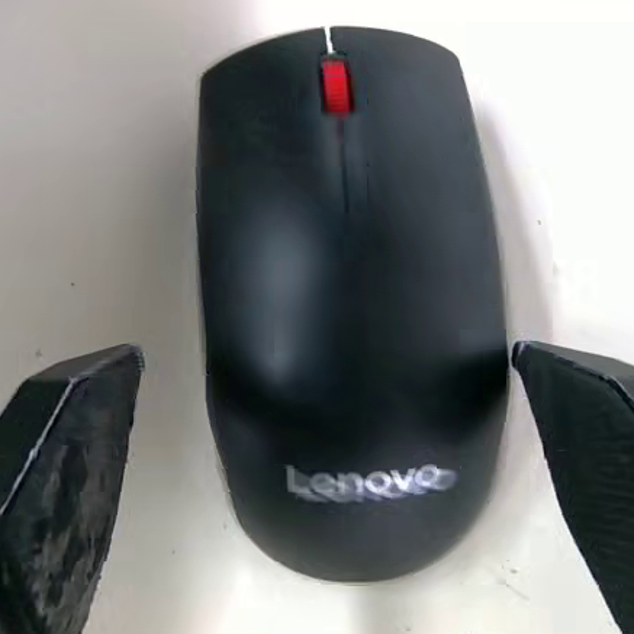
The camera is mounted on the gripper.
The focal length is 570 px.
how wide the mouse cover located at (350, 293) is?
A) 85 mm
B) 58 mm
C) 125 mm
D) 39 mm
B) 58 mm
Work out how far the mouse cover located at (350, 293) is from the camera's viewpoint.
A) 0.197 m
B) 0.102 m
B) 0.102 m
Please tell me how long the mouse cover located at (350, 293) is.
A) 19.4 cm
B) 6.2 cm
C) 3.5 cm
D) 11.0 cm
D) 11.0 cm
